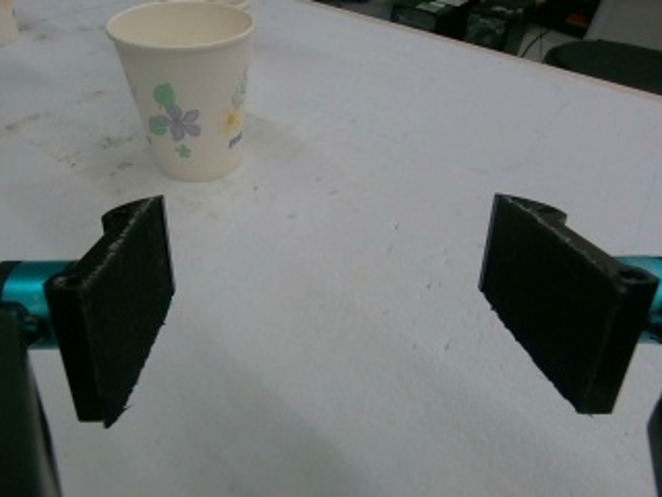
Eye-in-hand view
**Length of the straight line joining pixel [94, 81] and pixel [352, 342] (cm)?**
Estimated: 30.3 centimetres.

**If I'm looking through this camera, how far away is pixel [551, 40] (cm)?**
Pixel [551, 40] sits about 220.3 centimetres away.

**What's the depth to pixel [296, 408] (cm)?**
It's 16.5 centimetres away.

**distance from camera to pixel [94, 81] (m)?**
It's about 0.341 metres away.

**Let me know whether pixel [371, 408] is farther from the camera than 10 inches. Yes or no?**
No

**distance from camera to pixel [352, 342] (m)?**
It's about 0.188 metres away.

